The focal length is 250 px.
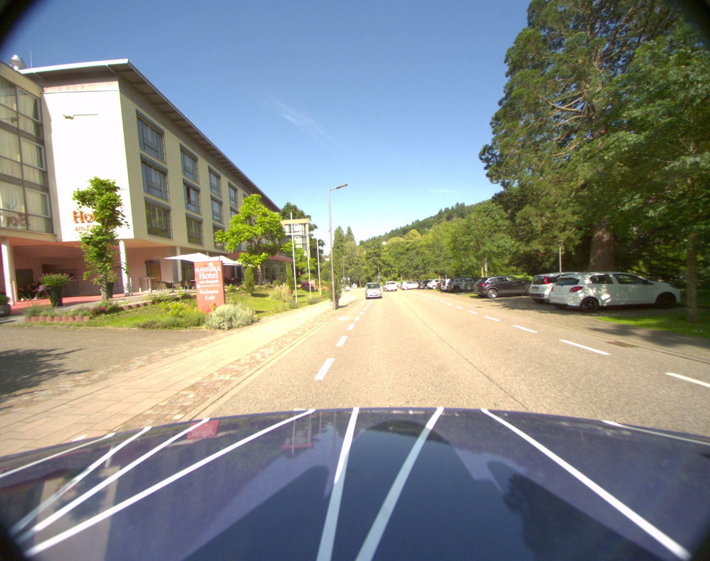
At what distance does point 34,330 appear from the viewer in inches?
343

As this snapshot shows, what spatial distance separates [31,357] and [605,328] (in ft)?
49.0

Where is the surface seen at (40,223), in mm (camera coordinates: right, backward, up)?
(-19740, -15555, 3744)

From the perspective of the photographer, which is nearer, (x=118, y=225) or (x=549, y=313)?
(x=549, y=313)

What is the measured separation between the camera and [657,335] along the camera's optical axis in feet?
20.3

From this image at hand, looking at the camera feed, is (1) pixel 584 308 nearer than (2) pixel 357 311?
Yes

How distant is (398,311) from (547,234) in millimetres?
17838

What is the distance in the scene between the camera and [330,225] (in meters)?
14.8

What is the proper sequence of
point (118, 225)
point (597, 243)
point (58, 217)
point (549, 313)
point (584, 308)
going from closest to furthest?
point (584, 308), point (549, 313), point (118, 225), point (58, 217), point (597, 243)

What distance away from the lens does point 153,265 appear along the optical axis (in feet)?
66.4

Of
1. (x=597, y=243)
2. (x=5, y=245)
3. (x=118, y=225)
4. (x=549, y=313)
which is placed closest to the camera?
(x=549, y=313)

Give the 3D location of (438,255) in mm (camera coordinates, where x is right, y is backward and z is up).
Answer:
(11466, -34988, 3877)

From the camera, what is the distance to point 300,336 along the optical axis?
7825 millimetres

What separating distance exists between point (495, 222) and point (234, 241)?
2180cm

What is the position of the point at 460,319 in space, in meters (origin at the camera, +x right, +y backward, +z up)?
(4.24, -10.14, -1.48)

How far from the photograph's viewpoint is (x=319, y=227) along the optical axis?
73.2 meters

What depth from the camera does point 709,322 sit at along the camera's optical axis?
694 centimetres

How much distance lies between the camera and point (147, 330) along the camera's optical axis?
27.6 feet

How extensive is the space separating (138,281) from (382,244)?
54762mm

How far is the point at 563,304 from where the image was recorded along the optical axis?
9.80m

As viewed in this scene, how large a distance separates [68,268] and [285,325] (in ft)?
74.1

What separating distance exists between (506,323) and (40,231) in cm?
2642

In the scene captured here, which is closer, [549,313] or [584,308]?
[584,308]
